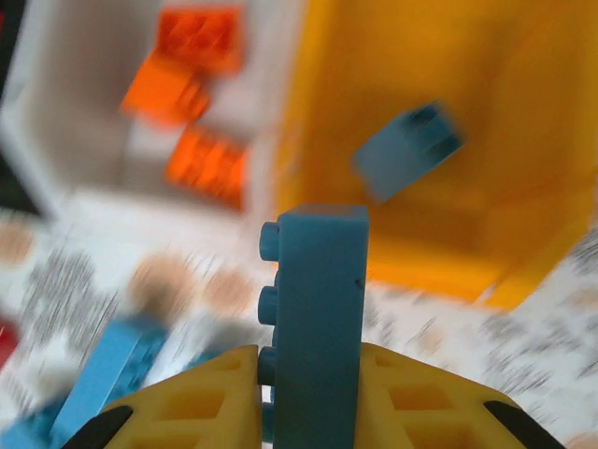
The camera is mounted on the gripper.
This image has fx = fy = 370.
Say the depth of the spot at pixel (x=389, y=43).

21.9 cm.

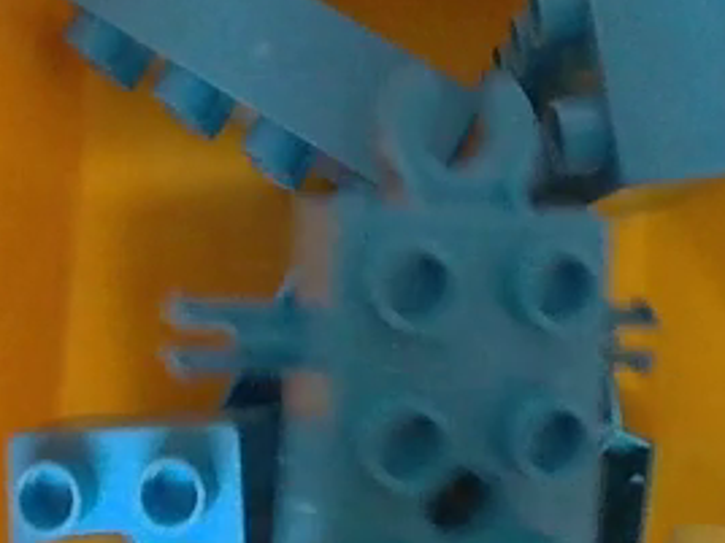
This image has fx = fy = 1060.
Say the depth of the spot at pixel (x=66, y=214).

17.2 cm.

